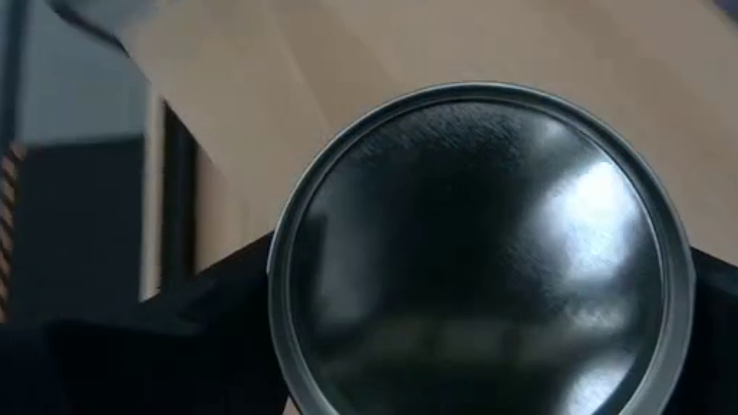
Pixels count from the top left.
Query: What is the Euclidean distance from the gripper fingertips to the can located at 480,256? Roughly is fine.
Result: 3 cm
